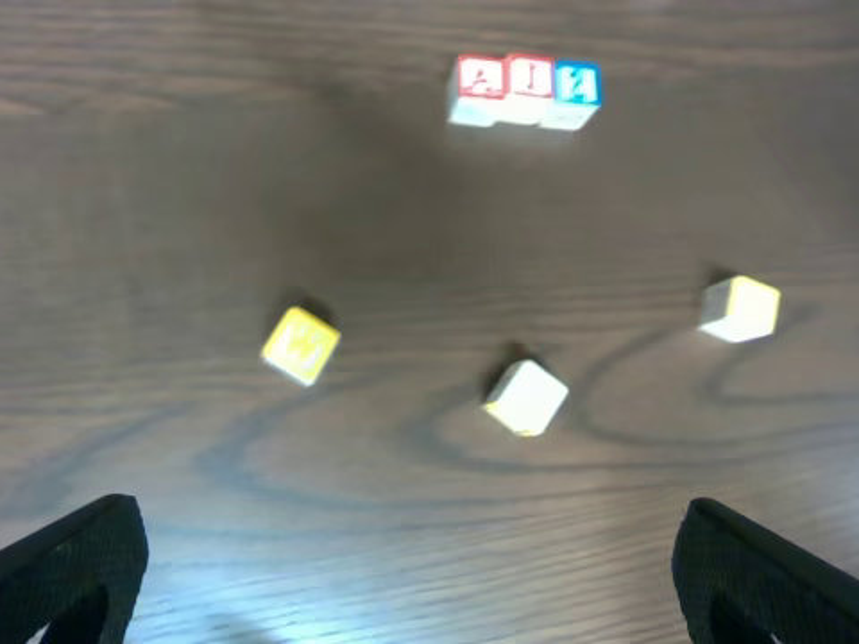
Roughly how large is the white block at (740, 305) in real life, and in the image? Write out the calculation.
Real size: about 4.2 cm
Edge pixels: (732, 342), (747, 277)
Size in pixels = sqrt((747 - 732)^2 + (342 - 277)^2) = 67 px
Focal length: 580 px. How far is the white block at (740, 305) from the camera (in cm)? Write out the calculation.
Distance = focal length * real size / size in pixels = 580 * 4.2 / 67 = 36.4 cm
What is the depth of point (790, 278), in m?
0.40
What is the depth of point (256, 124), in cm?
35.8
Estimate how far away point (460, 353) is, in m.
0.35
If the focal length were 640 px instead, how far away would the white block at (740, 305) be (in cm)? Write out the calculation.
Distance = focal length * real size / size in pixels = 640 * 4.2 / 67 = 40.1 cm
